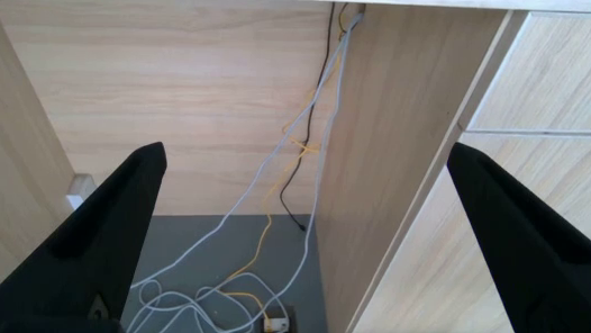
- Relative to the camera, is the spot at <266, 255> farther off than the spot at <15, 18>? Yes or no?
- Yes.
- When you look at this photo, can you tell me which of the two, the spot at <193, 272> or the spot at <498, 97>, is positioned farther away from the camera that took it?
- The spot at <193, 272>.
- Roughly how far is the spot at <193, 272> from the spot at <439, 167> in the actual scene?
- 874 mm.
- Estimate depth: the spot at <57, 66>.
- 835 mm.
